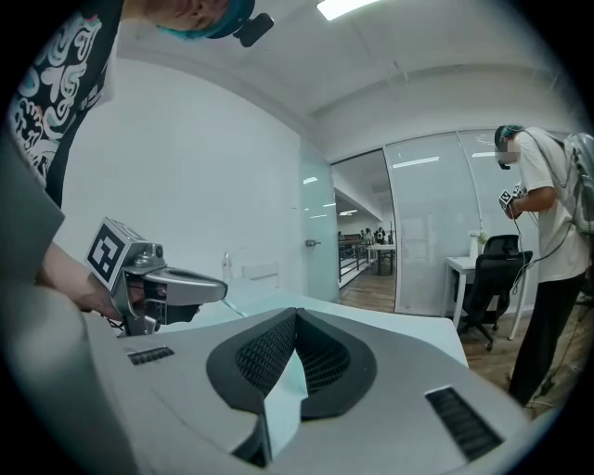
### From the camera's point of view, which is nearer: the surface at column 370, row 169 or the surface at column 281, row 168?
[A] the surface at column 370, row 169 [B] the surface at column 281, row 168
[B] the surface at column 281, row 168

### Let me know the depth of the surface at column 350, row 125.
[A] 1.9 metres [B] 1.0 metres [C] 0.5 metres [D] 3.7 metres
[A] 1.9 metres

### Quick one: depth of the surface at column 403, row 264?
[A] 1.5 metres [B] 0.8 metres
[A] 1.5 metres

